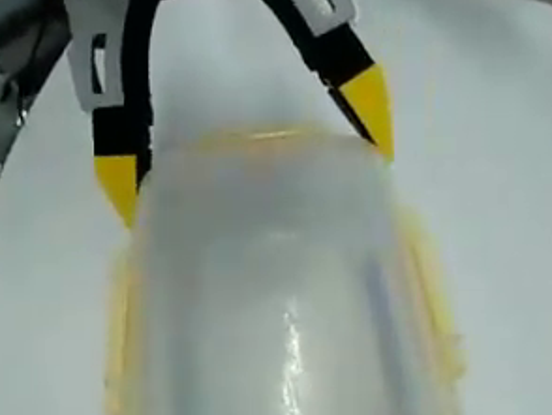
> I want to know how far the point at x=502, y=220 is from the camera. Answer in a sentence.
The depth is 9.2 inches.
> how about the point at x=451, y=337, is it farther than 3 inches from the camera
Yes.
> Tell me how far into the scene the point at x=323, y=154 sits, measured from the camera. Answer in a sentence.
I'd say 7.9 inches.
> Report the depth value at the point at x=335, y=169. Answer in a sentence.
It's 7.8 inches away.
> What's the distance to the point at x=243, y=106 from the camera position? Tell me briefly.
Maybe 12.8 inches.
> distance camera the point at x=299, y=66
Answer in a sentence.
I'd say 14.3 inches.
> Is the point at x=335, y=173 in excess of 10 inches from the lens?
No.
